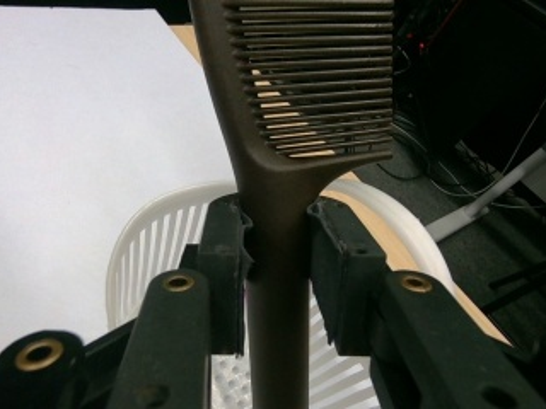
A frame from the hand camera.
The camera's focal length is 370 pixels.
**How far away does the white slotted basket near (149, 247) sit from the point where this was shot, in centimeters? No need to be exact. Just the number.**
17

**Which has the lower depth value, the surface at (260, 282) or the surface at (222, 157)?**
surface at (260, 282)

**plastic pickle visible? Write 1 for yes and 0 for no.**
0

